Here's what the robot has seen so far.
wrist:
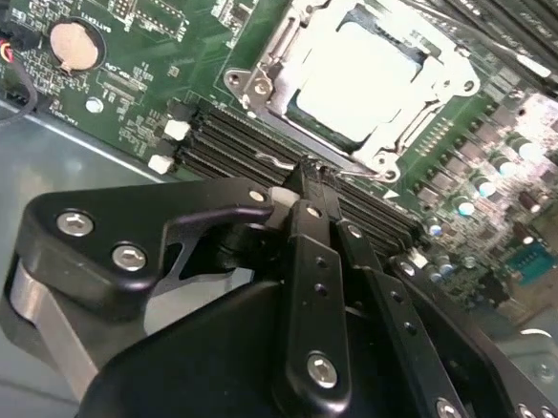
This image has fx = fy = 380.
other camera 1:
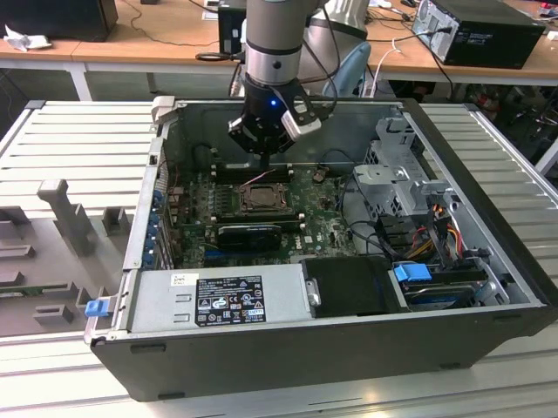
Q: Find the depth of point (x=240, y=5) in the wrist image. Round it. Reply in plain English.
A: The range from the camera to point (x=240, y=5) in the wrist image is 16 centimeters.
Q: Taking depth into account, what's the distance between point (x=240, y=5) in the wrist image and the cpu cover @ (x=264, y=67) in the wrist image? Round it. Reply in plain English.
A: The estimated distance from the cpu cover @ (x=264, y=67) in the wrist image to point (x=240, y=5) in the wrist image is 3 centimeters.
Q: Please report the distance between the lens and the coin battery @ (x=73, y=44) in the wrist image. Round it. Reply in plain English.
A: Along the camera's viewing axis, the coin battery @ (x=73, y=44) in the wrist image is 16 centimeters out.
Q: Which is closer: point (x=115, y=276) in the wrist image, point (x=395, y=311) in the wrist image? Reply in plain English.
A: Of point (x=115, y=276) in the wrist image and point (x=395, y=311) in the wrist image, the shallower in depth is point (x=115, y=276) in the wrist image.
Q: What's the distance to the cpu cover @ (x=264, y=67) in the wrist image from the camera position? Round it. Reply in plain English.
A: In camera coordinates, the cpu cover @ (x=264, y=67) in the wrist image has a depth of 17 centimeters.
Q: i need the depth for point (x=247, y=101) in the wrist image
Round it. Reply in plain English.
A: Point (x=247, y=101) in the wrist image sits 18 centimeters from the camera.
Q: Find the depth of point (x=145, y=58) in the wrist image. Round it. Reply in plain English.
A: Point (x=145, y=58) in the wrist image appears at a camera distance of 17 centimeters.
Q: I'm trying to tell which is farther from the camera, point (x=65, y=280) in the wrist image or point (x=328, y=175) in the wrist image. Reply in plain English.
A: For point (x=65, y=280) in the wrist image versus point (x=328, y=175) in the wrist image, the deeper object is point (x=328, y=175) in the wrist image.
